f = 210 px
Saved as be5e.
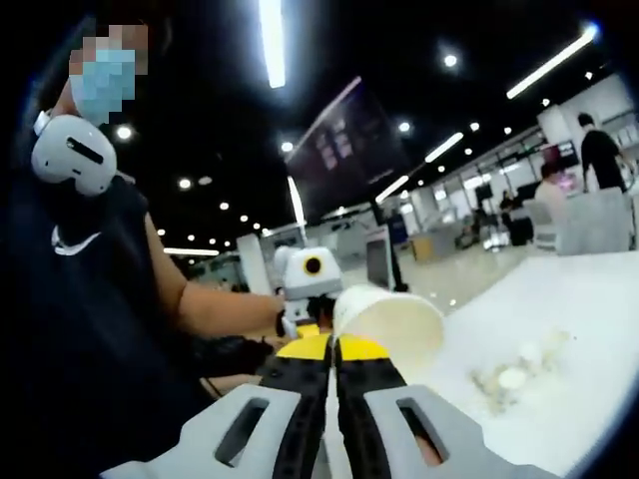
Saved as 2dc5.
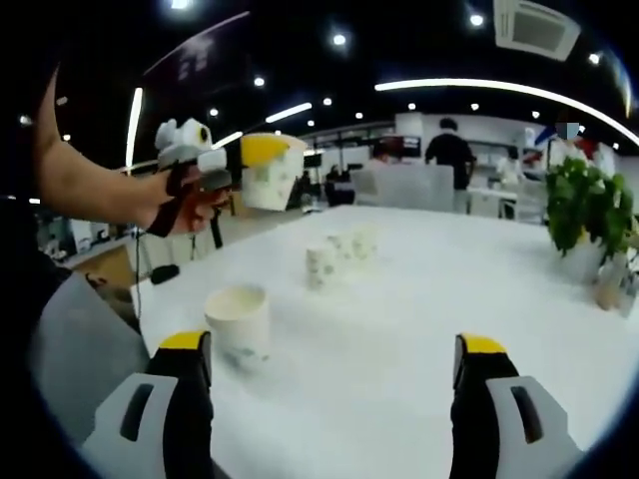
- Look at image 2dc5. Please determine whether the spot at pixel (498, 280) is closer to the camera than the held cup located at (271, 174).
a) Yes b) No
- b
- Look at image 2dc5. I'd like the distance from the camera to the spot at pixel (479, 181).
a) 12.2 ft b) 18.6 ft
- a
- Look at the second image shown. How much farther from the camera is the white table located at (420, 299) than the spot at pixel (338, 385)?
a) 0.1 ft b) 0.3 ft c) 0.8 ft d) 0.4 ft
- d
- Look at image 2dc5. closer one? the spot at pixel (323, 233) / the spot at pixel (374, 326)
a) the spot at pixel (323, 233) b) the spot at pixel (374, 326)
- b
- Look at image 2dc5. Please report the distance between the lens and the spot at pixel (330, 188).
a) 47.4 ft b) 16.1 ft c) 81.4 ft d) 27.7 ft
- b
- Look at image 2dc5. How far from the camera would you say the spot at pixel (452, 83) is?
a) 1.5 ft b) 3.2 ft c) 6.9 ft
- c
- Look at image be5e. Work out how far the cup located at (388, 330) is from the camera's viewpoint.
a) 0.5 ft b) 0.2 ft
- a
